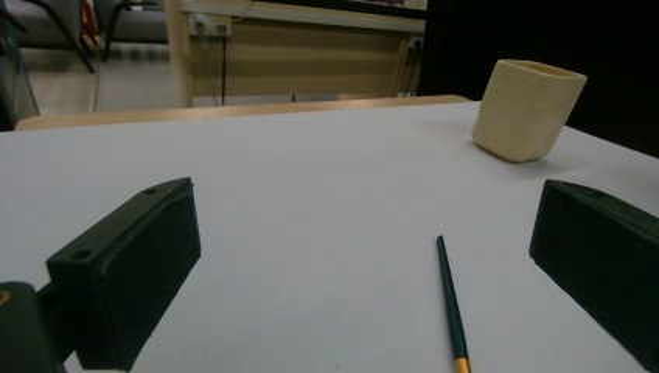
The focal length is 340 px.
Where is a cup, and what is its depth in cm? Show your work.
Location: (533, 89)
Edge pixels: (483, 97), (563, 123)
Size in the image = √((563 − 483)² + (123 − 97)²) = 84 px
Physical size ≈ 9.8 cm
Distance = focal length × physical size / size in the image = 340 × 9.8 / 84 = 39.7 cm
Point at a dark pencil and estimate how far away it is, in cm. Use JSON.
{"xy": [456, 331], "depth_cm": 19.3}
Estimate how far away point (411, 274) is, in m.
0.23
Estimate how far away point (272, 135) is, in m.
0.40
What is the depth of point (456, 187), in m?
0.35
